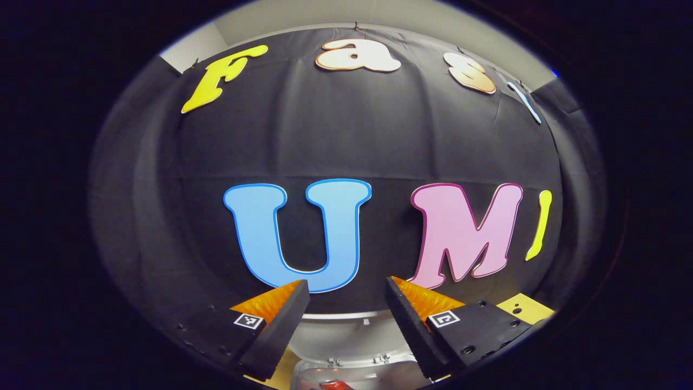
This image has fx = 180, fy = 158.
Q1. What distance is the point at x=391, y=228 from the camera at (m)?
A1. 0.350

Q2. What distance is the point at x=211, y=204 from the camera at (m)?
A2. 0.346

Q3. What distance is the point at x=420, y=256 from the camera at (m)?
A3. 0.351

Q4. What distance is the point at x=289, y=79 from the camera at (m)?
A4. 0.319

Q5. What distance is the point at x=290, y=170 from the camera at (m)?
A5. 0.336

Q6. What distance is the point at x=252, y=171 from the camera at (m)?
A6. 0.334

